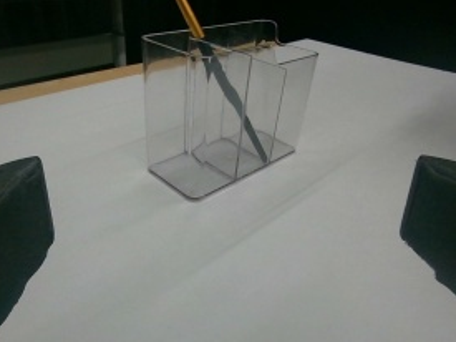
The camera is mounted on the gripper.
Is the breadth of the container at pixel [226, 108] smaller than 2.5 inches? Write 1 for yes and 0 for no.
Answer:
0
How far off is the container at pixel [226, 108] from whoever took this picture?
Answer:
around 24.6 centimeters
